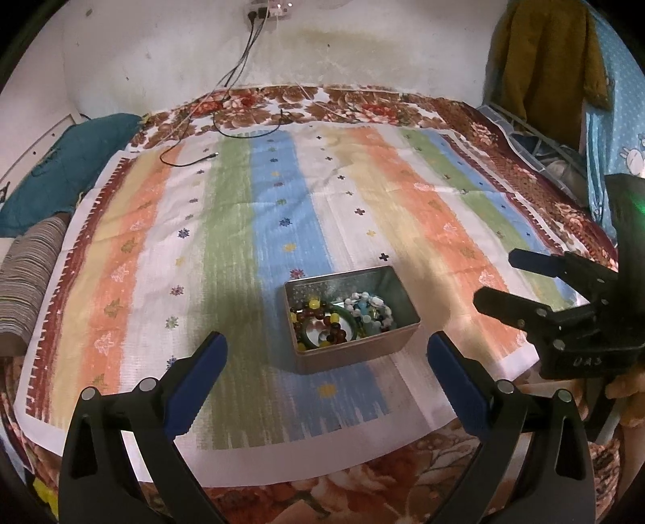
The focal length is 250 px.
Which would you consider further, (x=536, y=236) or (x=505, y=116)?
(x=505, y=116)

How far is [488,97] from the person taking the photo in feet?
3.03

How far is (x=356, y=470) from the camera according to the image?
0.606 ft

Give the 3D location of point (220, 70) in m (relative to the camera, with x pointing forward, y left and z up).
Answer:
(0.695, 0.428, 0.786)

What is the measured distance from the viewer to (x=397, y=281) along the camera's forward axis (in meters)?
0.29

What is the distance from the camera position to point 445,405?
235 millimetres

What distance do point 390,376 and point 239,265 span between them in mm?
266

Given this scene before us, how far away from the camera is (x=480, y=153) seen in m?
0.81

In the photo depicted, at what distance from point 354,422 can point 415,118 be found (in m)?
1.04

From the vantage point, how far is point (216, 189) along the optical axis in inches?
18.91

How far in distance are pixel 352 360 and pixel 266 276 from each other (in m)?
0.17

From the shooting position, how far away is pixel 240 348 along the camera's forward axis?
28.0 centimetres

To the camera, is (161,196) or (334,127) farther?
(334,127)

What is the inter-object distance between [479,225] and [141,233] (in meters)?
0.72

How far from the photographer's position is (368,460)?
0.19 meters

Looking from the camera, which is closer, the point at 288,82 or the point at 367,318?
the point at 367,318

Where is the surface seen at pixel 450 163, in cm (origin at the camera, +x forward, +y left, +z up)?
(68.0, -40.0, 33.3)
